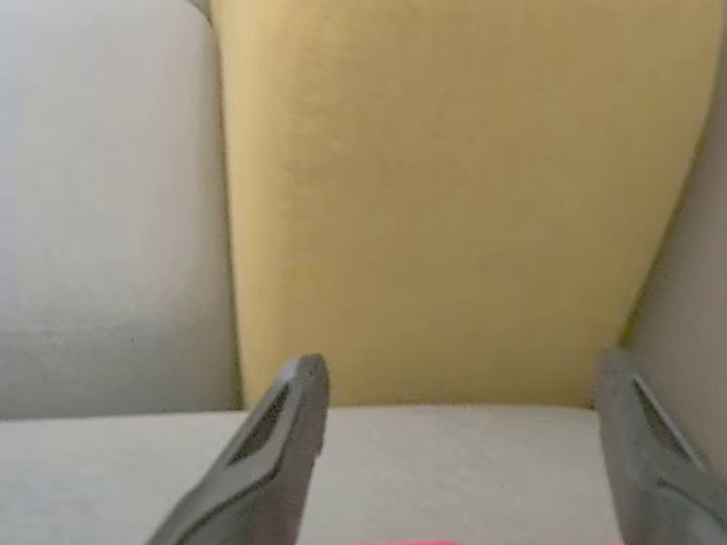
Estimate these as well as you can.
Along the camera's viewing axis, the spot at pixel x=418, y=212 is 42.9cm out.
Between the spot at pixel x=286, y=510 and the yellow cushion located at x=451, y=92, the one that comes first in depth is the spot at pixel x=286, y=510.
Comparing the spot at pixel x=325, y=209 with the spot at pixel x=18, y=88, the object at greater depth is the spot at pixel x=18, y=88.
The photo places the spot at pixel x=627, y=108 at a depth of 41.1cm.
